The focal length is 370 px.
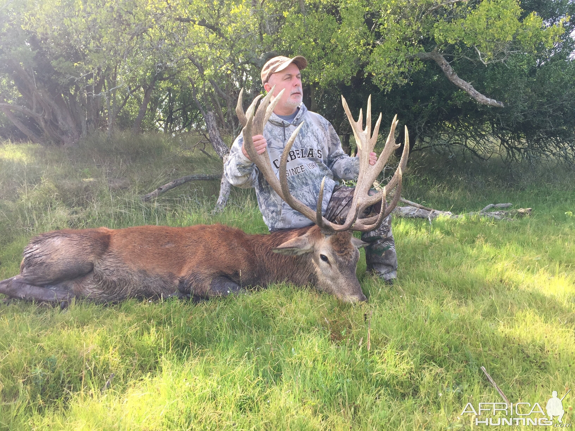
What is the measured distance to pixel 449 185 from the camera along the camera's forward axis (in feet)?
27.0

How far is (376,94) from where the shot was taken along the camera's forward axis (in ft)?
27.1

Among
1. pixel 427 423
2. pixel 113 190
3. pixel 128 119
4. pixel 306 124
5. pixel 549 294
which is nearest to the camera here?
pixel 427 423

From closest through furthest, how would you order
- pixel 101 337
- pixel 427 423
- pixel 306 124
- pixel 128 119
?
pixel 427 423 < pixel 101 337 < pixel 306 124 < pixel 128 119

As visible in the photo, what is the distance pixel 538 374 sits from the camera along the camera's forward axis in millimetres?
2158

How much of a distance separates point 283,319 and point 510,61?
698 cm

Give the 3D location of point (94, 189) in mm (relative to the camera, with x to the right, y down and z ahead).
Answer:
(-3444, -457, 6539)

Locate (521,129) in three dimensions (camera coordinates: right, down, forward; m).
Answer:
(5.37, -1.98, 8.41)

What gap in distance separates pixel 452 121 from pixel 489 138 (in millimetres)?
2344

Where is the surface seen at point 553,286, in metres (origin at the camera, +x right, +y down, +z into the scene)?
(2.32, 0.62, 3.20)

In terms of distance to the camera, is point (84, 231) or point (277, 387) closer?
point (277, 387)

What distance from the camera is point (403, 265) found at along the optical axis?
3.90 metres

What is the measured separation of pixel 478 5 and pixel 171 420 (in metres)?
7.07

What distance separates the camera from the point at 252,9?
6.26 meters

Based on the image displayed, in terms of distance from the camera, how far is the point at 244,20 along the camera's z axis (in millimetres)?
6129

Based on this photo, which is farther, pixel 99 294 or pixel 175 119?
pixel 175 119

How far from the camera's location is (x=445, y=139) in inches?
351

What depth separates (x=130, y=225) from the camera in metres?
5.43

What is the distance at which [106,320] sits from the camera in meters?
2.80

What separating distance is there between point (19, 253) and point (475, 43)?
7206mm

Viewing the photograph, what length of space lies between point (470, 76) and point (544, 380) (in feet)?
23.1

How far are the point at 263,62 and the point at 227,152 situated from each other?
1741 millimetres

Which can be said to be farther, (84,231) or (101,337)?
(84,231)
